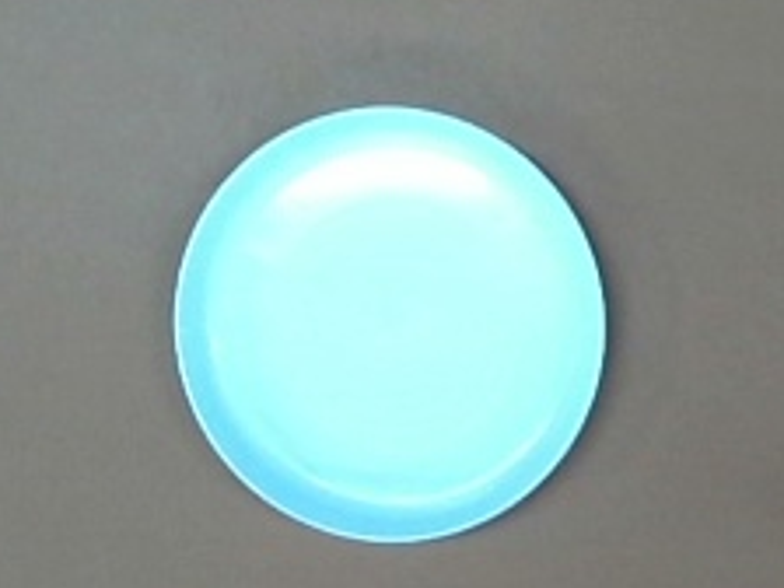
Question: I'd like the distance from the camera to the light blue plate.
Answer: 23.2 in

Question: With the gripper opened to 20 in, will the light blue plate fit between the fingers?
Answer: yes

